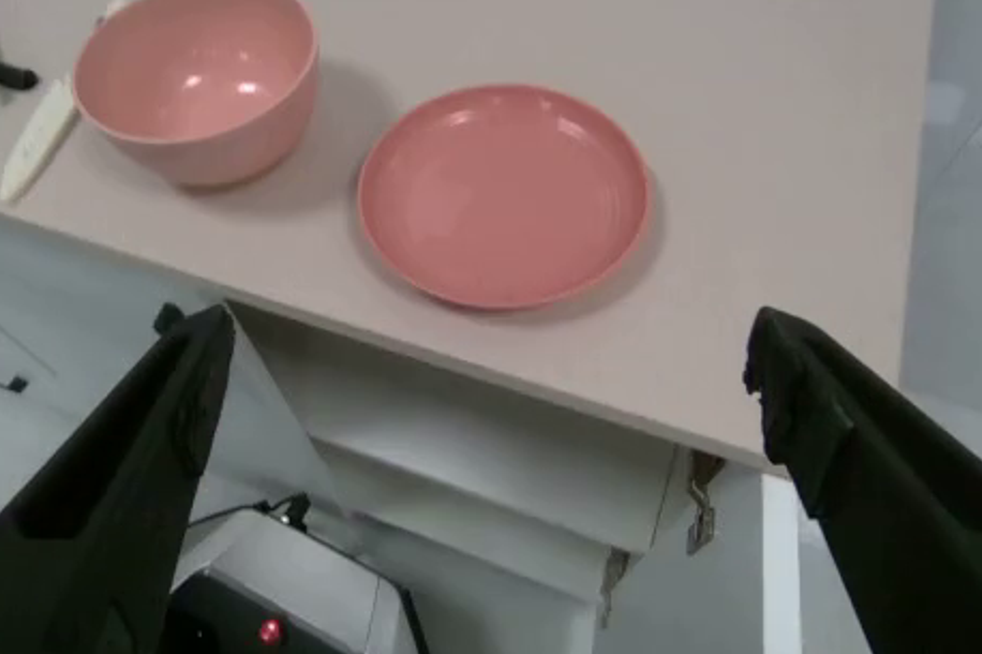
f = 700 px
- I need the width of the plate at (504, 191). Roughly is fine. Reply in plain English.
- I'd put it at 7 in.
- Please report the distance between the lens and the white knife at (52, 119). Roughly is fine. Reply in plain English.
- About 19 in from the camera.
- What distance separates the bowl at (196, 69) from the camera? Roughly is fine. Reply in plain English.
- That's 18 in.
